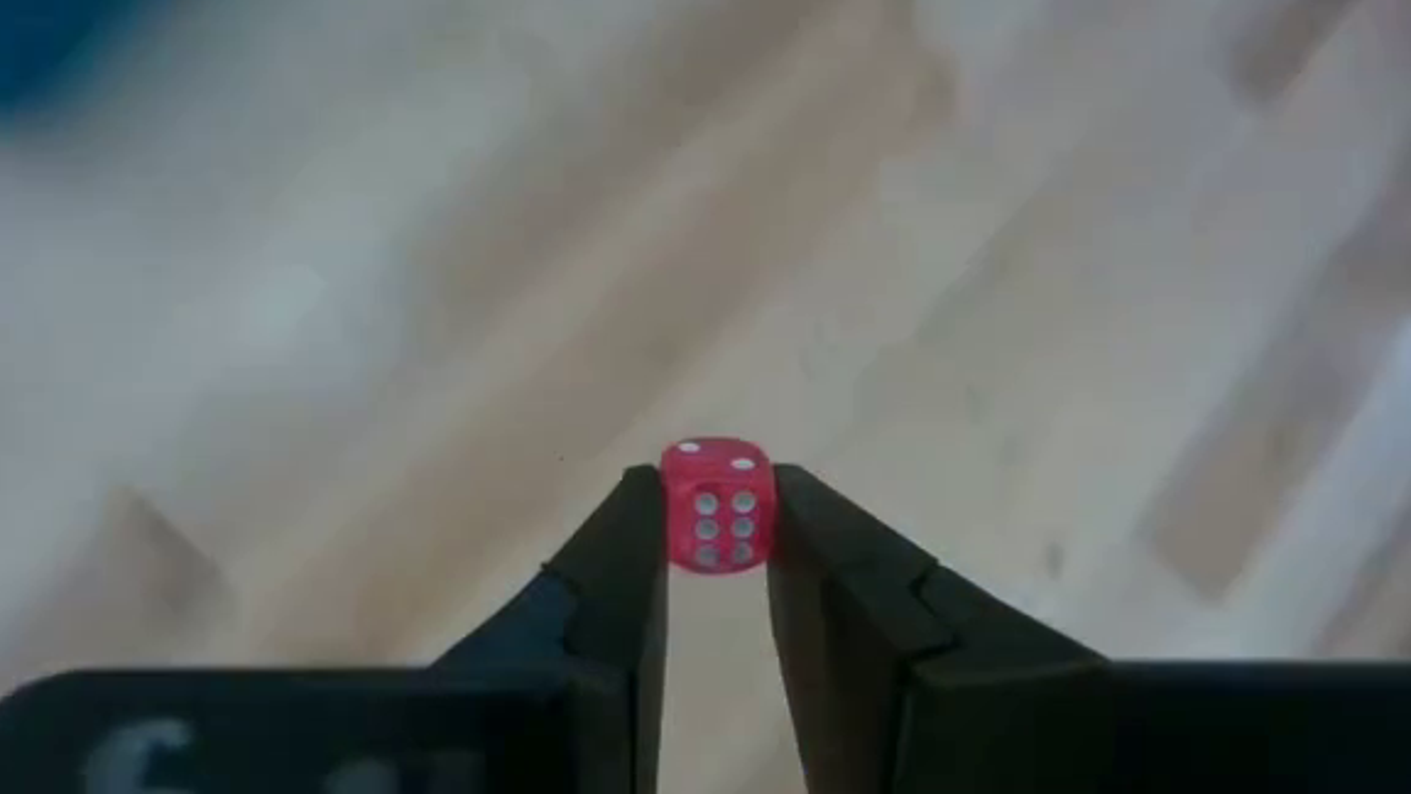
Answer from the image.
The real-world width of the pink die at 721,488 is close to 13 millimeters.
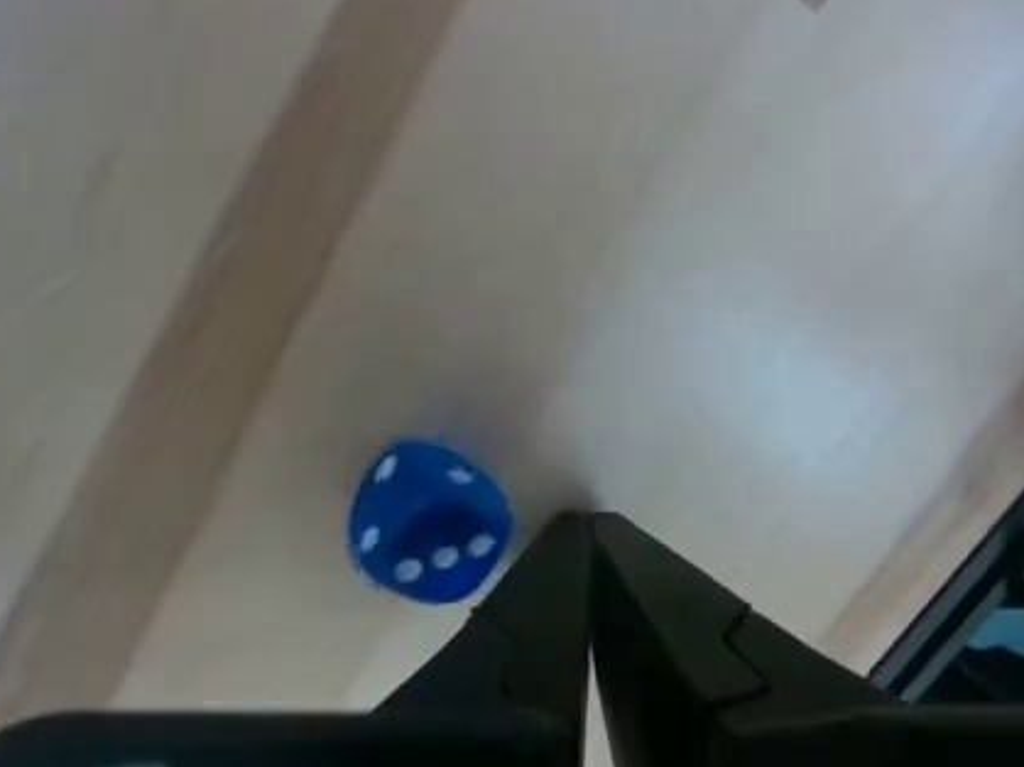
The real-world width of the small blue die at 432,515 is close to 18 millimeters.
